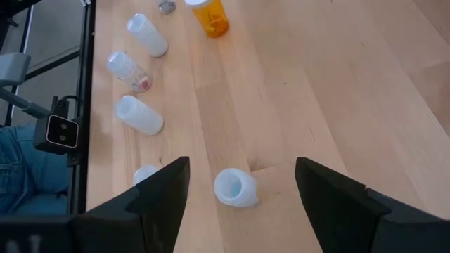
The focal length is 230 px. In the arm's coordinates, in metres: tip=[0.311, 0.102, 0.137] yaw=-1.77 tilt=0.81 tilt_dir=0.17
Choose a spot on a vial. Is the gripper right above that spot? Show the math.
Vial: at (125, 69)
Spot straight below the gripper: (284, 194)
Gap right in the picture ≈ -0.186 m
Gap up in the picture ≈ 0.161 m
Picture right, in the arm's axes = (cos(yaw), sin(yaw)) = (cos(-1.77), sin(-1.77)) = (-0.198, -0.980)
Picture up, in the arm's axes = (-sin(yaw), cos(yaw)) = (0.980, -0.198)
Move = gap right × picture right + gap up × picture up = -0.186 × (-0.198, -0.980) + 0.161 × (0.980, -0.198) = (0.195, 0.150) m
Goal = tip + move = (0.311, 0.102) + (0.195, 0.150) = (0.506, 0.252) m
Distance to move = √(0.195² + 0.150²) = 0.246 m
Lined up (within 0.02 m)? 0.246 ≥ 0.02, so no
